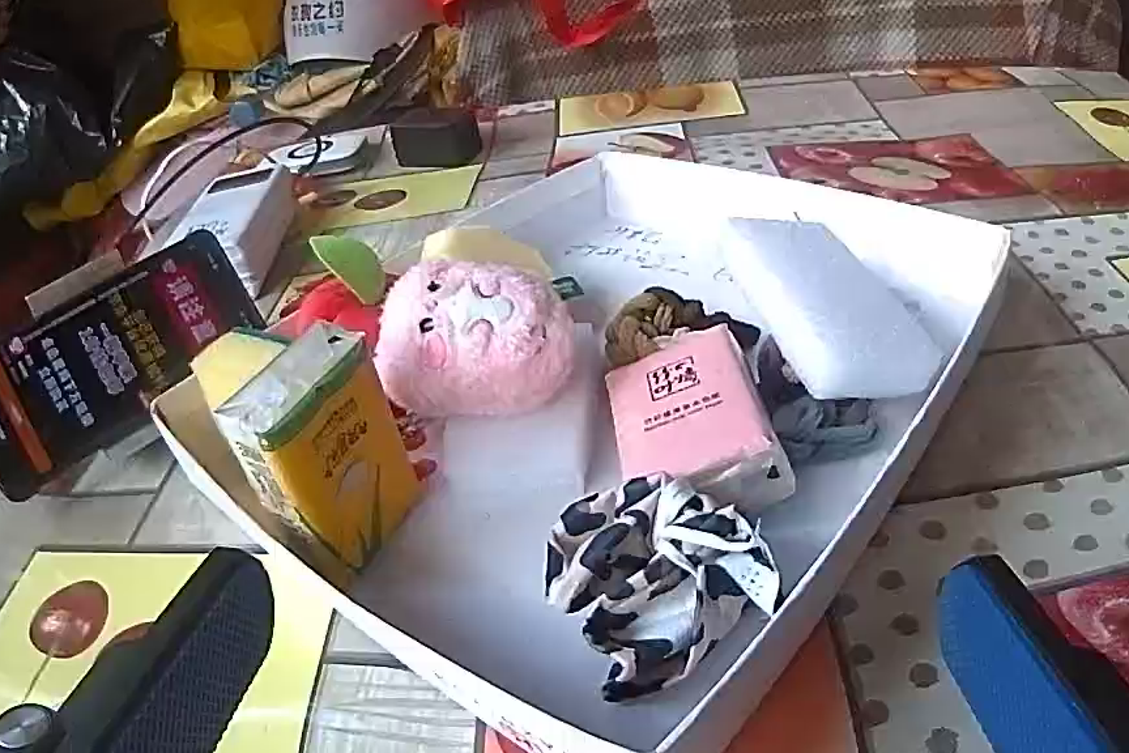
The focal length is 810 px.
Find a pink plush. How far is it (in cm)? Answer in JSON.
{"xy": [473, 339], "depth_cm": 27.3}
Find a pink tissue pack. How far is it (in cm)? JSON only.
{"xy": [693, 416], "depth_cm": 26.0}
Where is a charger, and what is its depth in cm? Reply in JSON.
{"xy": [431, 133], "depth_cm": 61.7}
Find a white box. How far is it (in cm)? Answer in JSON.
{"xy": [243, 225], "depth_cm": 46.6}
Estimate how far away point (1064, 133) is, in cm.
54.1
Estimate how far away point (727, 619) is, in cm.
21.9
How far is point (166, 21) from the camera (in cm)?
88.6
